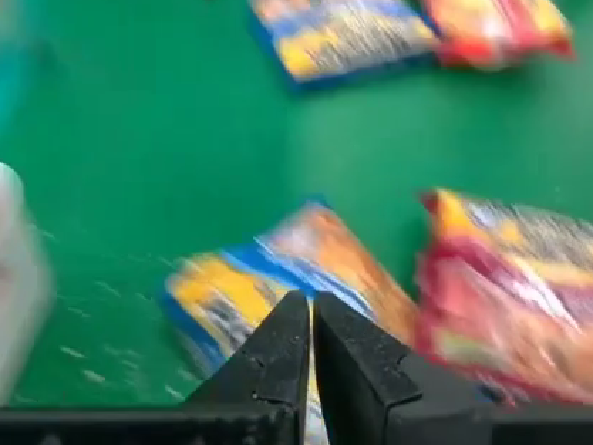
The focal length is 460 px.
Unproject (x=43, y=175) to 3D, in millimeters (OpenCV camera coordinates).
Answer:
(-161, -30, 283)

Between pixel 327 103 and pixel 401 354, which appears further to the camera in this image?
pixel 327 103

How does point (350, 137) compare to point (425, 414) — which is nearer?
point (425, 414)

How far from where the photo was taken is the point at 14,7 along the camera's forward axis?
1.050 feet

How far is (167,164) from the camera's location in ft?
0.981

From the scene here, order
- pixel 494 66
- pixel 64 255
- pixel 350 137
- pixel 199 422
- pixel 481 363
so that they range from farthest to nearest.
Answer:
pixel 494 66 → pixel 350 137 → pixel 64 255 → pixel 481 363 → pixel 199 422

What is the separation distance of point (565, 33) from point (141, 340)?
378 mm

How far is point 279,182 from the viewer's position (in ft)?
0.987

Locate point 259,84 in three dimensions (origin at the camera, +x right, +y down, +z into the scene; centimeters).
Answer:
(-2.9, -10.5, 35.3)

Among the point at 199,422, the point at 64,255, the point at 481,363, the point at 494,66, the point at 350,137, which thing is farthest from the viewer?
the point at 494,66

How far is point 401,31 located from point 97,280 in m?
0.289

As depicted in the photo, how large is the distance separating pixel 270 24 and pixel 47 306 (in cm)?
25.8

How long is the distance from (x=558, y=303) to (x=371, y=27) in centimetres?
24.2

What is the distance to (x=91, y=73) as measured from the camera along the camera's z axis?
34.1 cm

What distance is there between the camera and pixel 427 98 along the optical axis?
0.364 meters

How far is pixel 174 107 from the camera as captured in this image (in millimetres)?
330

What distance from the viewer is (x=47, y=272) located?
246mm

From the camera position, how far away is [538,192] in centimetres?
32.1

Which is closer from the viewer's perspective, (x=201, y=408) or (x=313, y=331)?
(x=201, y=408)

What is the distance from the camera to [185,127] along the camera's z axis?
0.320 metres

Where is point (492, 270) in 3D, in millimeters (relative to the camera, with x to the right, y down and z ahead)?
(99, 25, 239)

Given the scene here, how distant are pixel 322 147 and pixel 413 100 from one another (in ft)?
0.298
